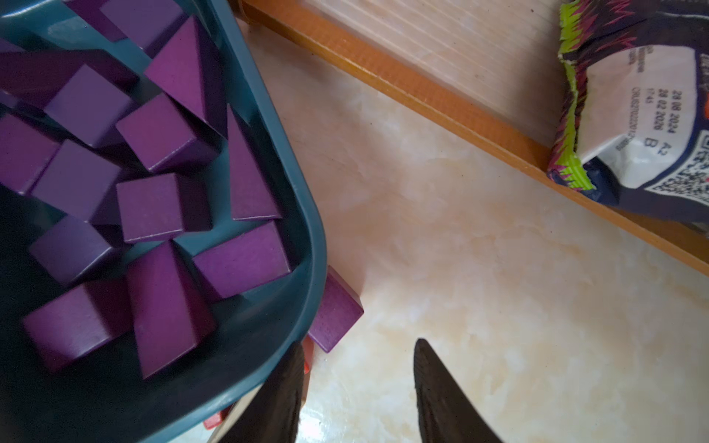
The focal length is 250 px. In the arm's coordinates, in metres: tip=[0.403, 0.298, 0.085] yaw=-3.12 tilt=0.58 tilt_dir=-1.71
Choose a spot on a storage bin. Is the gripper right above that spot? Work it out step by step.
Storage bin: pixel (303, 215)
Spot straight below the gripper: (349, 322)
Gap right in the picture ≈ -0.022 m
Gap up in the picture ≈ 0.050 m
Picture right, in the arm's axes = (cos(yaw), sin(yaw)) = (cos(-3.12), sin(-3.12)) = (-1.000, -0.022)
Picture up, in the arm's axes = (-sin(yaw), cos(yaw)) = (0.022, -1.000)
Move = gap right × picture right + gap up × picture up = -0.022 × (-1.000, -0.022) + 0.050 × (0.022, -1.000) = (0.023, -0.050) m
New position = tip + move = (0.403, 0.298) + (0.023, -0.050) = (0.426, 0.248) m
Length of the move = √(0.023² + (-0.050)²) = 0.055 m
Lined up (within 0.02 m)? 0.055 ≥ 0.02, so no
